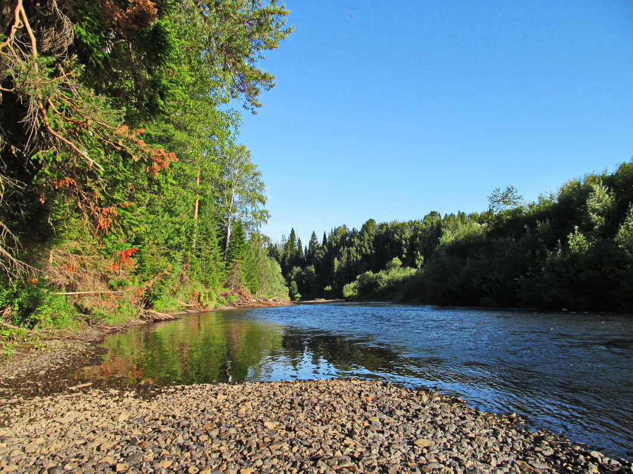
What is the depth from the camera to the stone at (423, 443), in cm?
518.4
